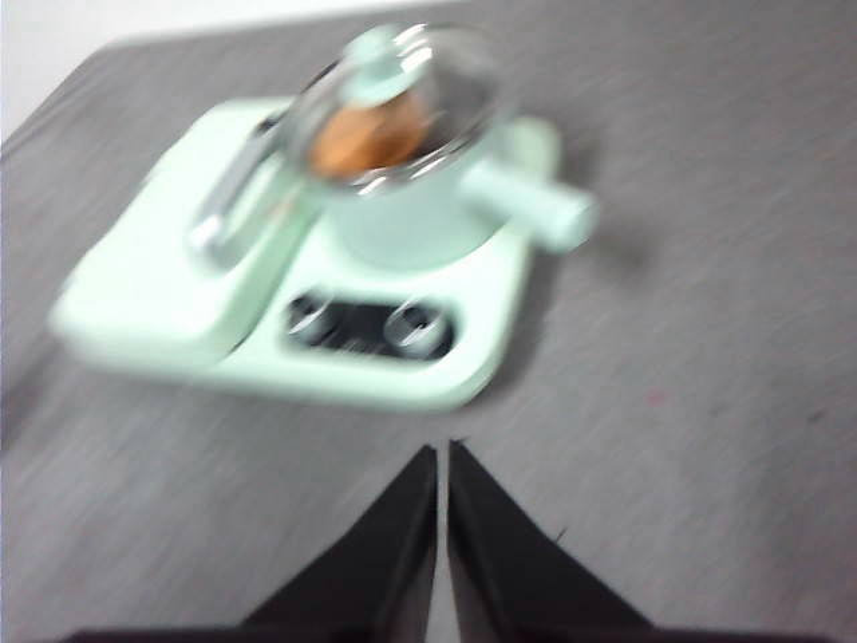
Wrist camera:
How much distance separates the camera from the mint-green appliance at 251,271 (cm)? ~43.6 centimetres
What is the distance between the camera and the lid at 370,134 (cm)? ~41.3 centimetres
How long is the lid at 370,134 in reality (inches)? ~6.0 inches
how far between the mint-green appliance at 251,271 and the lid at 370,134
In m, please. ~0.129 metres
